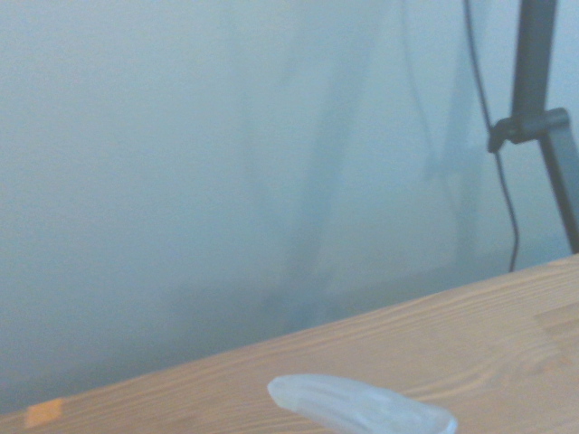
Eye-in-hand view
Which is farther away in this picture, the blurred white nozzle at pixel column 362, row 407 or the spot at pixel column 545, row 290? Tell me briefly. The spot at pixel column 545, row 290 is farther.
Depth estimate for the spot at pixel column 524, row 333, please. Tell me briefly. The depth is 392 mm.
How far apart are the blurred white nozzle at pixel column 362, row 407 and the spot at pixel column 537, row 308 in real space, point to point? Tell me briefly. About 159 mm, straight-line.
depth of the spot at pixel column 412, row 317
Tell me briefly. Its depth is about 408 mm.
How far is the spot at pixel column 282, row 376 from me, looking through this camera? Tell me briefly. Depth: 370 mm.
